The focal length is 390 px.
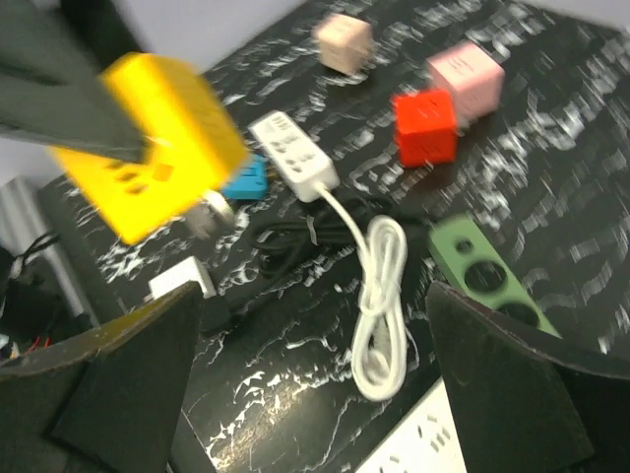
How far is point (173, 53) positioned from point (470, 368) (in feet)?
2.433

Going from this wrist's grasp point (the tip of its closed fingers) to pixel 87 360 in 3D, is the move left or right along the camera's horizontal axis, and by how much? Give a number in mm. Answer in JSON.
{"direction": "left", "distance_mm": 45}

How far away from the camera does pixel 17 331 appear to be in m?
0.424

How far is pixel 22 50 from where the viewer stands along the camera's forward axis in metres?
0.135

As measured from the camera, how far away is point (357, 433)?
332 millimetres

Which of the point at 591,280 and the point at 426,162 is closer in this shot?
the point at 591,280

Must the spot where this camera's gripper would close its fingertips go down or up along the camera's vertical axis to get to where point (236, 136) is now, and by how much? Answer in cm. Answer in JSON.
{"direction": "up", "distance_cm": 7.3}

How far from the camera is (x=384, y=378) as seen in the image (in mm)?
314

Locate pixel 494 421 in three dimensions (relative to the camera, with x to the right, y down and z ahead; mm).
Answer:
(42, 43, 92)

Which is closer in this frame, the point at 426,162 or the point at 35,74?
the point at 35,74

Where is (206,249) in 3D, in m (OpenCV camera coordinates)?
(-0.138, 0.011, 0.471)

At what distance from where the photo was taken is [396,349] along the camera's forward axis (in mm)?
319

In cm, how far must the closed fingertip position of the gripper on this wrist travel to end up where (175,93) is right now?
9.7

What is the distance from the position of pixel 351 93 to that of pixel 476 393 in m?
0.518

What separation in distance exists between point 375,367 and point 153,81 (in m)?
0.268

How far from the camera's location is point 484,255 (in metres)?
0.354

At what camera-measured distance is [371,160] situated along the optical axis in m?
0.482

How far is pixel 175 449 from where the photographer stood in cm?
36.3

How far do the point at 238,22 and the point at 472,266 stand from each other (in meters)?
0.640

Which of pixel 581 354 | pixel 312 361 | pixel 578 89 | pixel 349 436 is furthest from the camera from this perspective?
pixel 578 89

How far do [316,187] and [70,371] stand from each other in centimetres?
36.5

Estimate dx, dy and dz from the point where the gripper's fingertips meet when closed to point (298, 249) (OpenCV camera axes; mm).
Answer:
(-19, -10, 258)

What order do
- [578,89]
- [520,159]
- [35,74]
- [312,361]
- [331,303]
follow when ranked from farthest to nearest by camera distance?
1. [578,89]
2. [520,159]
3. [331,303]
4. [312,361]
5. [35,74]

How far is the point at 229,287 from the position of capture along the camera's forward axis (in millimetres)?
436

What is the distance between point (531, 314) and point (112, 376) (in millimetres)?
324

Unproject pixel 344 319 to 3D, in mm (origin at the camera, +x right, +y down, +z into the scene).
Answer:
(25, 79, 387)
